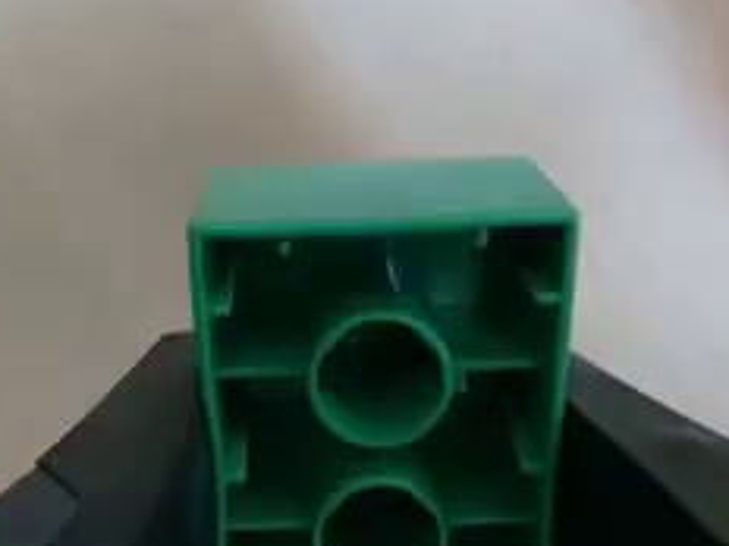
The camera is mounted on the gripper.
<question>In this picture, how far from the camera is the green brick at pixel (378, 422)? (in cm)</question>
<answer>9 centimetres.</answer>
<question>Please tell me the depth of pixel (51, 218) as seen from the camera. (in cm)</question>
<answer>14 centimetres.</answer>
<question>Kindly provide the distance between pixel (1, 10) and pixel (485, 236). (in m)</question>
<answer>0.08 metres.</answer>
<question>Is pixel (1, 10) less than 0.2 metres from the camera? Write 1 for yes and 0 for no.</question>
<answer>1</answer>
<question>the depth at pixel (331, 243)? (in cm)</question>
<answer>9 centimetres.</answer>
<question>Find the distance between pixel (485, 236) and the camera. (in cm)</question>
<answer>9 centimetres.</answer>
